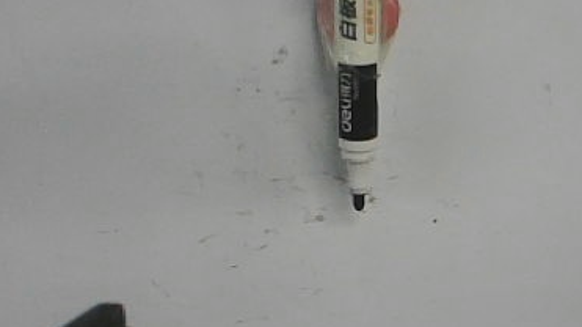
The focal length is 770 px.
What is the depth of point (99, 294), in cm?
32.7
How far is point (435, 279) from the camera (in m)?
0.324
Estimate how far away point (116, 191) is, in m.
0.309
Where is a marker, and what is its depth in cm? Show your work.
Location: (356, 0)
Opposite edges: (319, 27), (396, 27)
Size in the image = 396 - 319 = 77 px
Actual size ≈ 2.7 cm
Depth = focal length × actual size / size in the image = 770 × 2.7 / 77 = 27.0 cm
